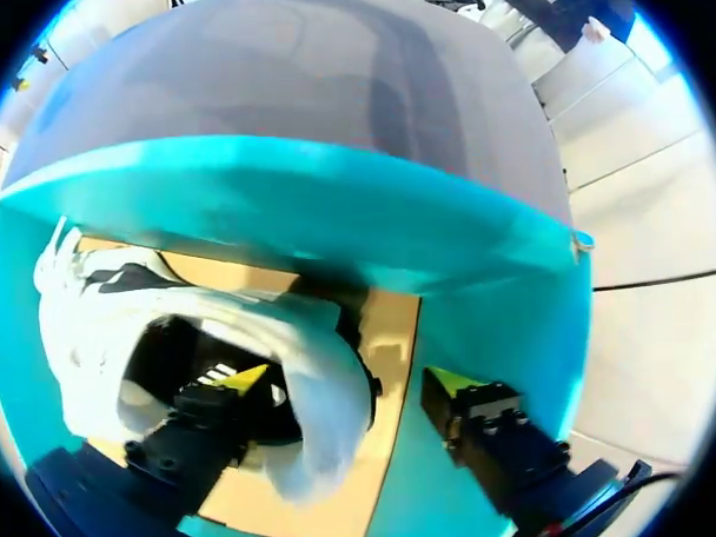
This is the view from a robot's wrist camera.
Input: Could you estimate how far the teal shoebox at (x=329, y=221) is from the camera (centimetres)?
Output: Approximately 6.8 cm.
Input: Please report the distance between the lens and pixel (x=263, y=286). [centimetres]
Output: Approximately 16.8 cm.
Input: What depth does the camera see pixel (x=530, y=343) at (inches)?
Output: Approximately 2.8 in.
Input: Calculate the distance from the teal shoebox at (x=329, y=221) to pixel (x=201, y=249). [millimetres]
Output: Approximately 104 mm.
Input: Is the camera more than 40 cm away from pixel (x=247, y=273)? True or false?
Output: False.
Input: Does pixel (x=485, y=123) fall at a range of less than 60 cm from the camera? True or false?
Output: True.
